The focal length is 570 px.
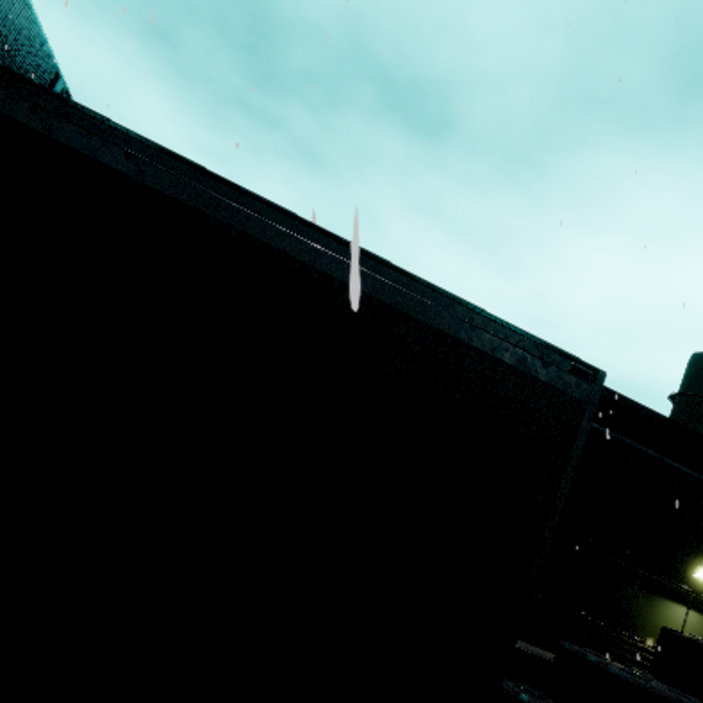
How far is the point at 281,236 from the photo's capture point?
3.12 m

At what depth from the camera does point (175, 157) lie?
312 centimetres

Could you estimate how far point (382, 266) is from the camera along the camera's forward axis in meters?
3.27

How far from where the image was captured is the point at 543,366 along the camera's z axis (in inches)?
131

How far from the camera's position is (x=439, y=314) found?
3237 millimetres

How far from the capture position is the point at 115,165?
9.85 feet

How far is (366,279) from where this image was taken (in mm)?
3183

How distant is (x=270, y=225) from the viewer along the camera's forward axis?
10.2ft
